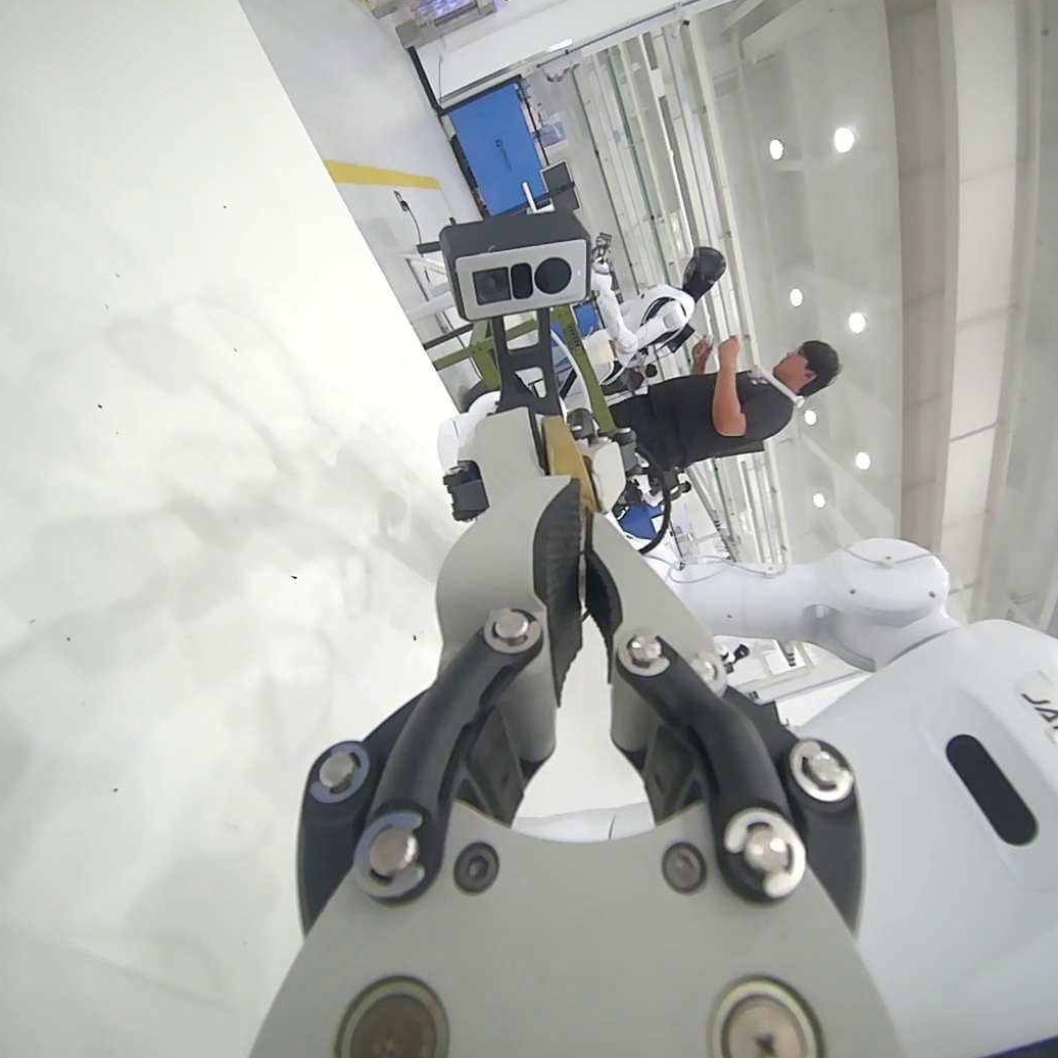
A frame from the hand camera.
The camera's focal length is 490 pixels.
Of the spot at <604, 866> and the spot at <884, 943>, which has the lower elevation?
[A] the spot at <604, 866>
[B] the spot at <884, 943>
A
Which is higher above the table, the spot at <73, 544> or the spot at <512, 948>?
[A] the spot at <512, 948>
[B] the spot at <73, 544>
A
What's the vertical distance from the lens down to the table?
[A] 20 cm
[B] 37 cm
A
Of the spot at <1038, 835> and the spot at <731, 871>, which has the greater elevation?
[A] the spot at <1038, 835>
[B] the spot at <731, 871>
A
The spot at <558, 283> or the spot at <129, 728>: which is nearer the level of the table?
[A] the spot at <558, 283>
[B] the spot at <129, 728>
B
